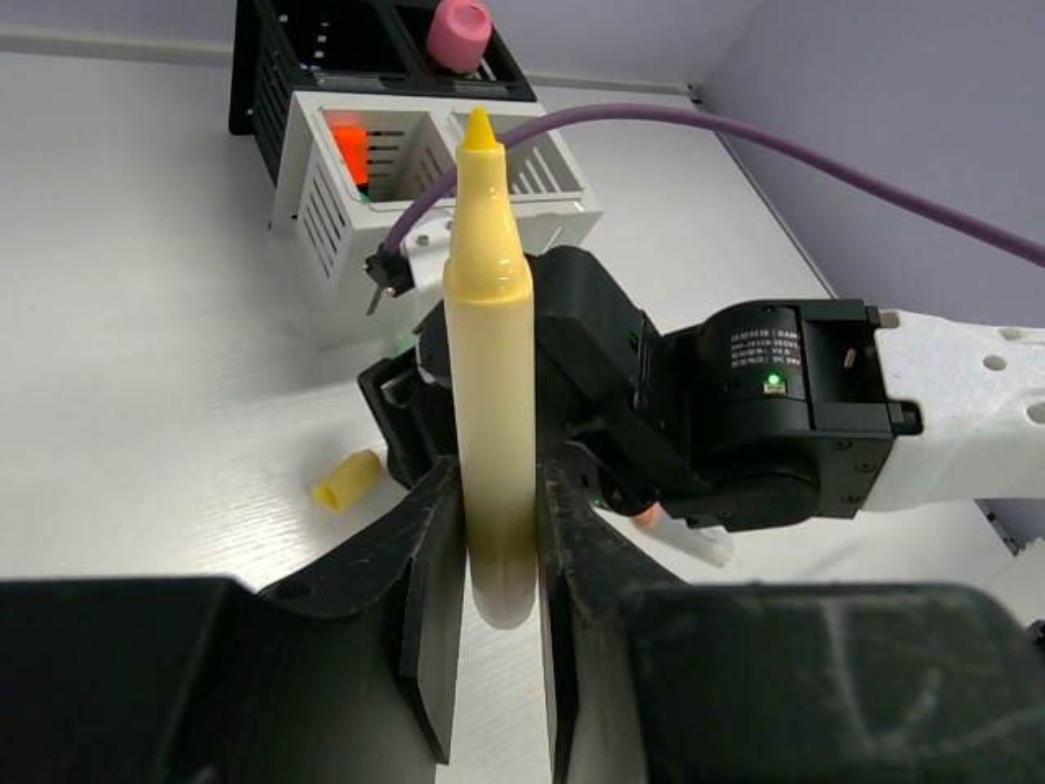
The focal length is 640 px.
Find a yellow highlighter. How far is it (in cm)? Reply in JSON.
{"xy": [487, 285], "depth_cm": 9.6}
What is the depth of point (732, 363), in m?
0.24
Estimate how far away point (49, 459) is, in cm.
34.7
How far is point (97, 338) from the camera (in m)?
0.39
